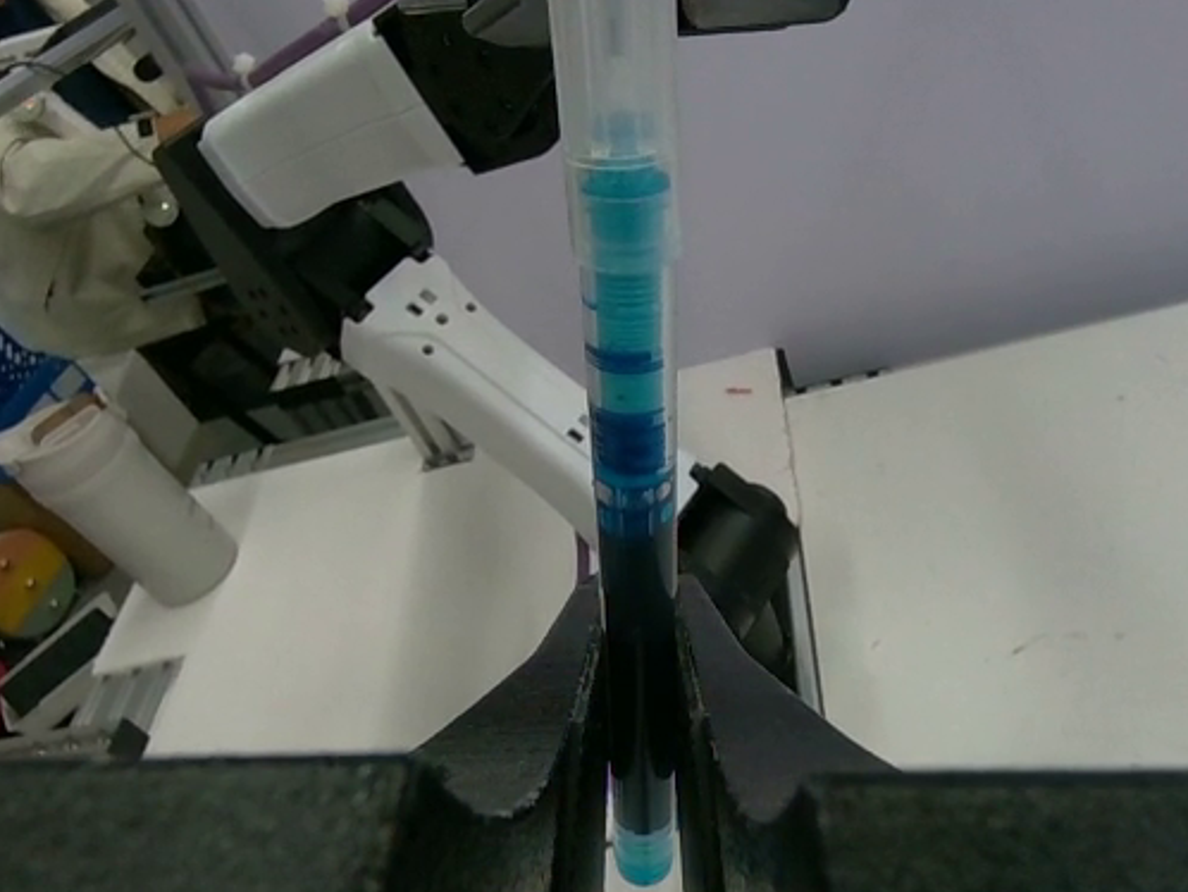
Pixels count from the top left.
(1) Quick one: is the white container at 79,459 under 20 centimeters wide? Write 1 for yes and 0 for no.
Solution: 1
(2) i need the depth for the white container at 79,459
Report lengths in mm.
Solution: 689 millimeters.
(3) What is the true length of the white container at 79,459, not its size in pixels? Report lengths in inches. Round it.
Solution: 8 inches.
